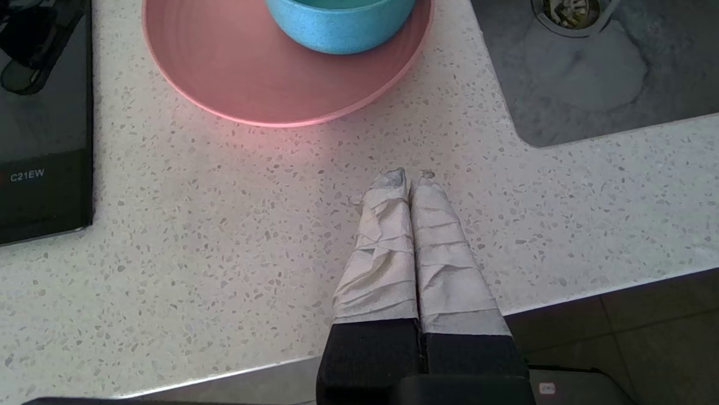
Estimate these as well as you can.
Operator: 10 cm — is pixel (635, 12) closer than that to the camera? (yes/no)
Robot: no
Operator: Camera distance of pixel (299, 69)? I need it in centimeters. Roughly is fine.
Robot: 30
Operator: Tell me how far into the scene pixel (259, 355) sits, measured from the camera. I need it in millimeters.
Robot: 245
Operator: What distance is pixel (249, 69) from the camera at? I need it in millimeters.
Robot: 291
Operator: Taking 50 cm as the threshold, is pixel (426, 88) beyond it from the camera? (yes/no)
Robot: no
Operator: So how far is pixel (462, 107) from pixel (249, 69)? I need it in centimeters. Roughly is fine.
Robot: 16
